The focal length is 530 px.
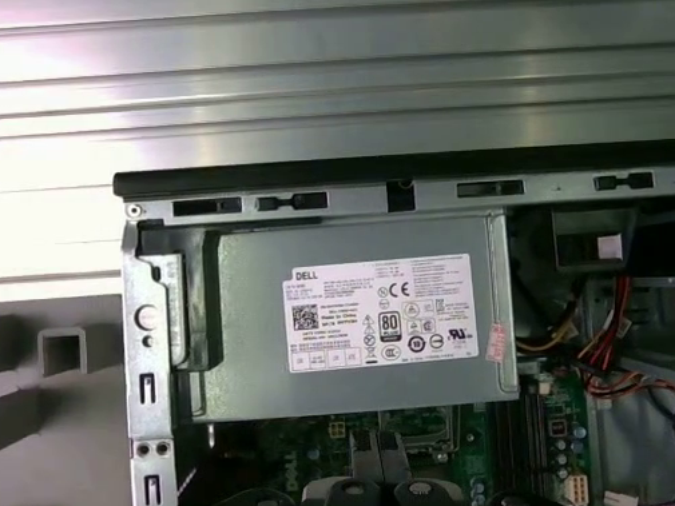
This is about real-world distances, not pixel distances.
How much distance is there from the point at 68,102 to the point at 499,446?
1.262ft

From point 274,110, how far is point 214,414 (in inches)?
9.36

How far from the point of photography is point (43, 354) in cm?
32.7

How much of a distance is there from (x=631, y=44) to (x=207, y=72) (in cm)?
31.3

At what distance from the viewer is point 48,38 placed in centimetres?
38.2

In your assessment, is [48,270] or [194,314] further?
[48,270]

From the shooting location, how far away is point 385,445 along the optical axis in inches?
5.80

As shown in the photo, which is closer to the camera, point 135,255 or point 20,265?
point 135,255

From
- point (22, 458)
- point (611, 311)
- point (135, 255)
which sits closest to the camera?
point (135, 255)

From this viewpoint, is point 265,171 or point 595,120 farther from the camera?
point 595,120

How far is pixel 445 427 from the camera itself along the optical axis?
346 mm

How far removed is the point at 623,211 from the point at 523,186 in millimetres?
50

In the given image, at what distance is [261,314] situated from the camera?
0.215 meters

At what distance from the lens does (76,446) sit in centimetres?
36.3

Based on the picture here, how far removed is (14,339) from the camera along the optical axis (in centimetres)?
36.3

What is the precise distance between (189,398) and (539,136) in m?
0.303

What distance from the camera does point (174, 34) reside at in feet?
1.257

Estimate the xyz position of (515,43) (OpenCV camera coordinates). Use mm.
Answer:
(131, -154, 385)

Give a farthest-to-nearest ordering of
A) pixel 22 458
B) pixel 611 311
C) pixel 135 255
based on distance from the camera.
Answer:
pixel 22 458, pixel 611 311, pixel 135 255

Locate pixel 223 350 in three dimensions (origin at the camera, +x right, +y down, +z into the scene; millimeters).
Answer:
(-46, 39, 214)

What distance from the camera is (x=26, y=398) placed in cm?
35.2

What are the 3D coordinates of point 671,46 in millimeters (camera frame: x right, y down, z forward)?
(249, -154, 386)

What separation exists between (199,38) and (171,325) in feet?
0.856
